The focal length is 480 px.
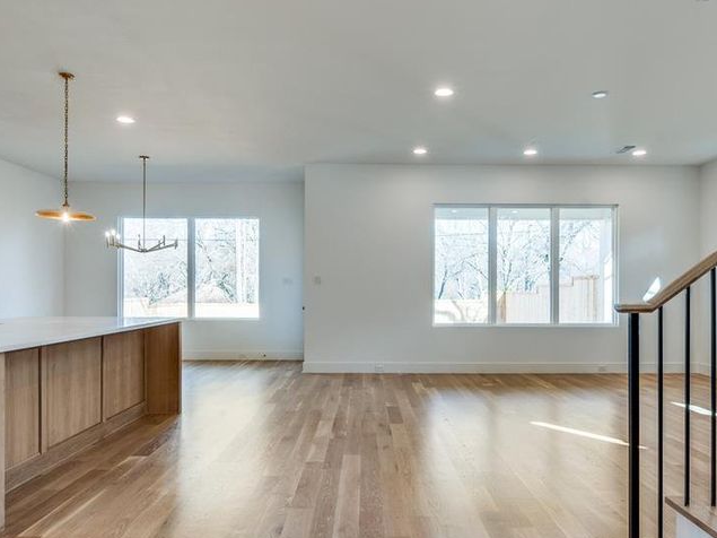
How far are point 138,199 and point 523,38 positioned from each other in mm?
6954

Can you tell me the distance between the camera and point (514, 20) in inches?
123

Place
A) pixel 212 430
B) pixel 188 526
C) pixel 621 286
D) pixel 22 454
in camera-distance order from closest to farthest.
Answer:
pixel 188 526
pixel 22 454
pixel 212 430
pixel 621 286

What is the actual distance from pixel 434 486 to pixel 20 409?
2519mm

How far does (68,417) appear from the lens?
3.37 meters

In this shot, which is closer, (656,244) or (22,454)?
(22,454)

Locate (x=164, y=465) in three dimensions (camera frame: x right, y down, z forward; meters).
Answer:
(-1.31, 1.33, 3.21)

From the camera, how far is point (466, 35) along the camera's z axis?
3312 millimetres

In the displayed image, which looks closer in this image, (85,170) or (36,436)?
(36,436)

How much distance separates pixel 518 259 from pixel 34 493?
19.9 ft

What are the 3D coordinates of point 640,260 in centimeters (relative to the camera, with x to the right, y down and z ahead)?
(407, -11, 670)

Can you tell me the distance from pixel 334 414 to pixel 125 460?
72.2 inches

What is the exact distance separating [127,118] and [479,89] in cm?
354

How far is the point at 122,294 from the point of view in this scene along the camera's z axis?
8281mm

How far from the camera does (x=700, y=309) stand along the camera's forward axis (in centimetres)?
655

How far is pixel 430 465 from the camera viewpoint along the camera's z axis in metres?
3.14

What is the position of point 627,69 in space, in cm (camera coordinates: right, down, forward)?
(214, -158, 379)

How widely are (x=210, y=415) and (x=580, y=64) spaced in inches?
173

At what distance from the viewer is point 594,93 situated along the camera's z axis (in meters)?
4.26

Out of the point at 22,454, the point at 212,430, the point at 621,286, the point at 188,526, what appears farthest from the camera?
the point at 621,286

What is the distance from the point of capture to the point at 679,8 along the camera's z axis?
116 inches

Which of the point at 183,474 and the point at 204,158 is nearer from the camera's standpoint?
the point at 183,474

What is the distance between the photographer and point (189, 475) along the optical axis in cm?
302
